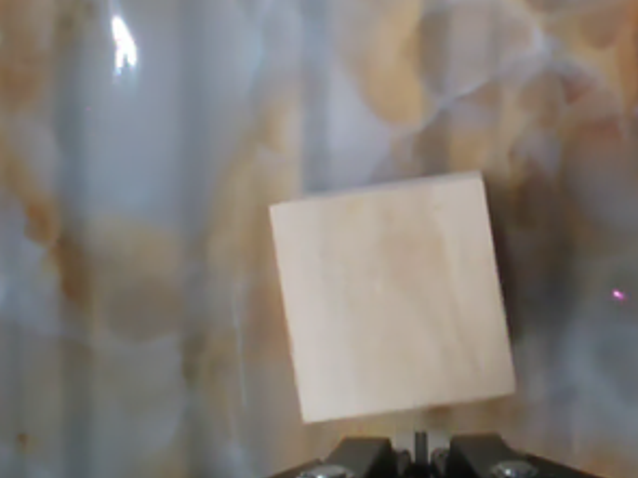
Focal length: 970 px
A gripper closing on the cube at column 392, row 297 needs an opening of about 5.8 centimeters.
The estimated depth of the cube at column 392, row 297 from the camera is 26.2 centimeters.
